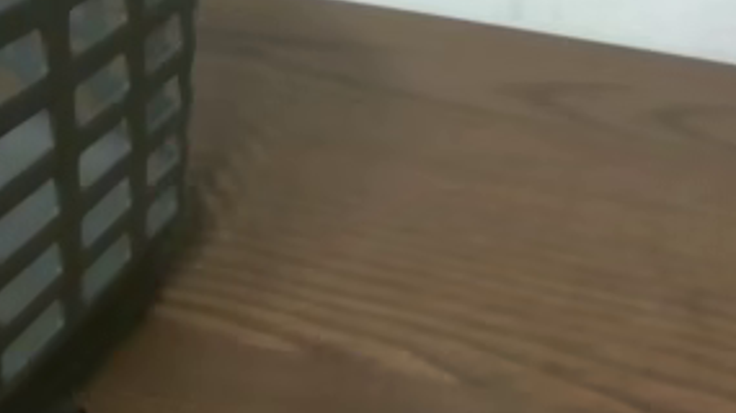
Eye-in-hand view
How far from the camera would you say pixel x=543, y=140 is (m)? Around 0.470 m.
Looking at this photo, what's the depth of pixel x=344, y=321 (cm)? Around 34.8 cm.
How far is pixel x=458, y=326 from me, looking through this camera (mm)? Around 348 mm.
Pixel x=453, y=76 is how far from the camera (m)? Around 0.529 m.
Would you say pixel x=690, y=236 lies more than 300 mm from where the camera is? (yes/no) Yes.
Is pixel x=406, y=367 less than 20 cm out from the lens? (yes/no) No.
